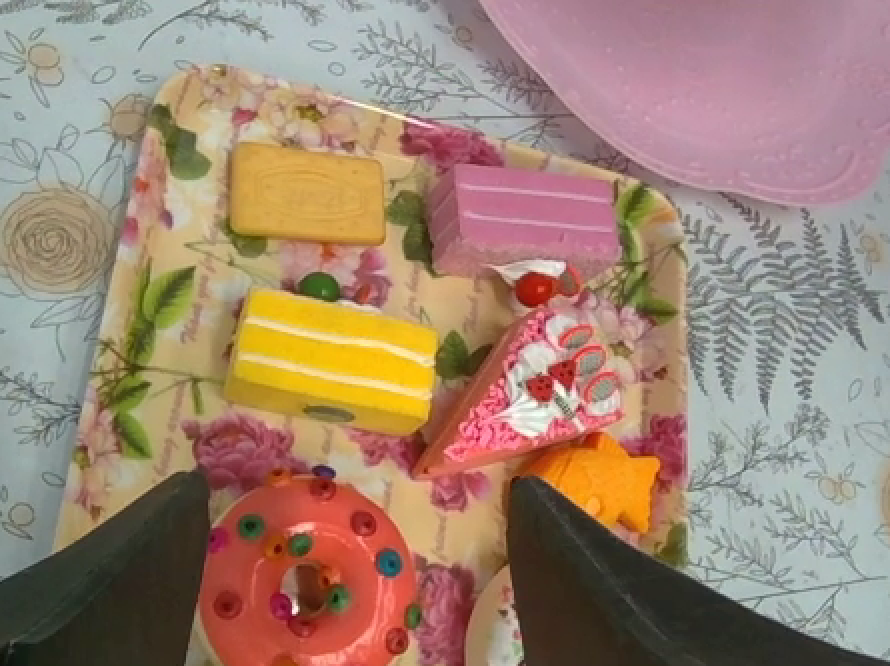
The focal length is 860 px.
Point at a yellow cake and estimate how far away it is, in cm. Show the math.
Pixel: (329, 365)
Edge pixels: (234, 342), (432, 382)
Apparent size = √((432 − 234)² + (382 − 342)²) = 202 px
Real size ≈ 6.4 cm
Depth = focal length × real size ÷ apparent size = 860 × 6.4 ÷ 202 = 27.2 cm
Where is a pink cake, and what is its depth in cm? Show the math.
Pixel: (541, 397)
Edge pixels: (492, 351), (525, 452)
Apparent size = √((525 − 492)² + (452 − 351)²) = 106 px
Real size ≈ 3.5 cm
Depth = focal length × real size ÷ apparent size = 860 × 3.5 ÷ 106 = 28.4 cm
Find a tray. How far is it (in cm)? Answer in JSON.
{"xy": [159, 421], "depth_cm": 28.0}
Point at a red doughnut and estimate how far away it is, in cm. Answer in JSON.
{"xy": [307, 605], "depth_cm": 25.0}
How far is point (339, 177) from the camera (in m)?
0.313
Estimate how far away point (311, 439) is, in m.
0.291
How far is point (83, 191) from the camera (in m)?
0.297
